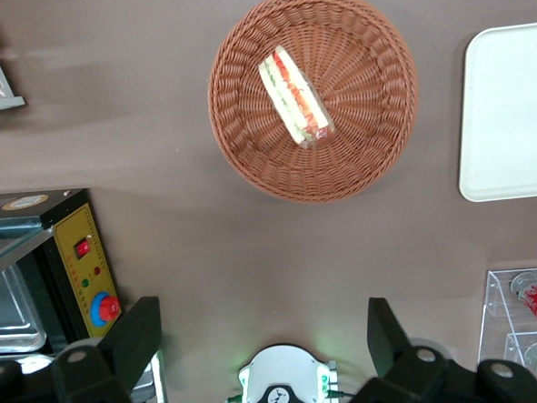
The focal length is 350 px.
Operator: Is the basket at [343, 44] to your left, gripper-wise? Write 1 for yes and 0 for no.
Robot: 0
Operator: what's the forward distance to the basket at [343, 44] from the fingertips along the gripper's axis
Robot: About 376 mm.
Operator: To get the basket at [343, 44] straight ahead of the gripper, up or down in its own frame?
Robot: Up.
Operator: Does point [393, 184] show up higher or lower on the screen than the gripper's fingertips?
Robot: Higher.
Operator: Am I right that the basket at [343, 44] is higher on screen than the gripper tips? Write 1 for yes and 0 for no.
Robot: 1.
